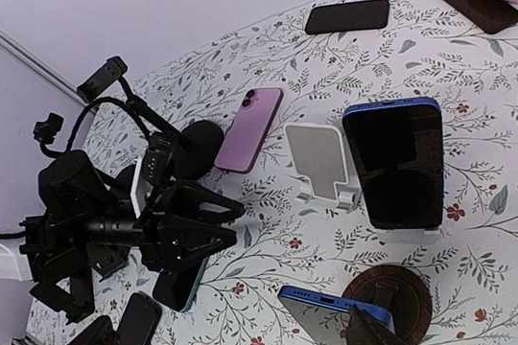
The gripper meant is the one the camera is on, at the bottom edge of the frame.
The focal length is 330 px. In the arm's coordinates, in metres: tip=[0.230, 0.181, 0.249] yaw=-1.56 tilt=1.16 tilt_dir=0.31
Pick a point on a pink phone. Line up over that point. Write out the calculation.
Pink phone: at (244, 138)
Spot straight below the gripper: (377, 341)
Offset right in the picture ≈ -0.128 m
Offset up in the picture ≈ 0.303 m
Picture right, in the arm's axes = (cos(yaw), sin(yaw)) = (cos(-1.56), sin(-1.56)) = (0.011, -1.000)
Picture up, in the arm's axes = (-sin(yaw), cos(yaw)) = (1.000, 0.011)
Move = offset right * picture right + offset up * picture up = -0.128 * (0.011, -1.000) + 0.303 * (1.000, 0.011) = (0.302, 0.131) m
Goal = tip + move = (0.230, 0.181) + (0.302, 0.131) = (0.532, 0.312) m
Distance to move = sqrt(0.302^2 + 0.131^2) = 0.329 m
Lined up to begin with (within 0.02 m)? 0.329 >= 0.02, so no
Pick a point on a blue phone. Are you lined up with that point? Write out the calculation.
Blue phone: at (393, 136)
Spot straight below the gripper: (377, 341)
Offset right in the picture ≈ 0.066 m
Offset up in the picture ≈ 0.123 m
Picture right, in the arm's axes = (cos(yaw), sin(yaw)) = (cos(-1.56), sin(-1.56)) = (0.011, -1.000)
Picture up, in the arm's axes = (-sin(yaw), cos(yaw)) = (1.000, 0.011)
Move = offset right * picture right + offset up * picture up = 0.066 * (0.011, -1.000) + 0.123 * (1.000, 0.011) = (0.124, -0.065) m
Goal = tip + move = (0.230, 0.181) + (0.124, -0.065) = (0.354, 0.116) m
Distance to move = sqrt(0.124^2 + (-0.065)^2) = 0.140 m
Lined up (within 0.02 m)? 0.140 >= 0.02, so no
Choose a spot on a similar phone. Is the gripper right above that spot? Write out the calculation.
Similar phone: at (140, 320)
Spot straight below the gripper: (377, 341)
Offset right in the picture ≈ -0.319 m
Offset up in the picture ≈ 0.059 m
Picture right, in the arm's axes = (cos(yaw), sin(yaw)) = (cos(-1.56), sin(-1.56)) = (0.011, -1.000)
Picture up, in the arm's axes = (-sin(yaw), cos(yaw)) = (1.000, 0.011)
Move = offset right * picture right + offset up * picture up = -0.319 * (0.011, -1.000) + 0.059 * (1.000, 0.011) = (0.055, 0.320) m
Goal = tip + move = (0.230, 0.181) + (0.055, 0.320) = (0.285, 0.501) m
Distance to move = sqrt(0.055^2 + 0.320^2) = 0.325 m
Lined up (within 0.02 m)? 0.325 >= 0.02, so no
